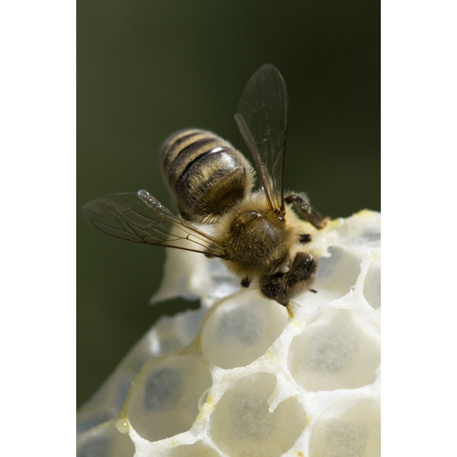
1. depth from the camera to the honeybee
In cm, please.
About 5.8 centimetres.
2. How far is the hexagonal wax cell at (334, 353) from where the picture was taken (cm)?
About 5.1 centimetres.
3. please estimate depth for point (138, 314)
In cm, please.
About 6.4 centimetres.
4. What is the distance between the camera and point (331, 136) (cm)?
About 7.1 centimetres.
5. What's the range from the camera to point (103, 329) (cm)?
About 6.3 centimetres.
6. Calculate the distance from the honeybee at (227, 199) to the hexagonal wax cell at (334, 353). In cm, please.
About 1.3 centimetres.
